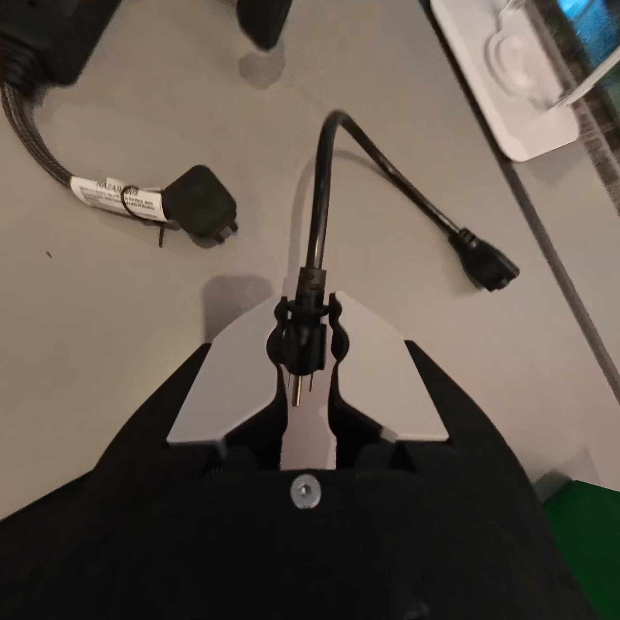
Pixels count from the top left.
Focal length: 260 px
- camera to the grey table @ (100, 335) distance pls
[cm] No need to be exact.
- It's about 16 cm away.
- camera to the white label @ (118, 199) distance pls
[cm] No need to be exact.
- It's about 15 cm away.
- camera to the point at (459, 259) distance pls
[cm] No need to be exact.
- It's about 26 cm away.
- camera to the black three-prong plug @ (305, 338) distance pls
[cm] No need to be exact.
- It's about 13 cm away.
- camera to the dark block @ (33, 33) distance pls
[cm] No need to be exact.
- It's about 15 cm away.
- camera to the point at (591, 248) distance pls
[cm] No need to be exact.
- It's about 32 cm away.
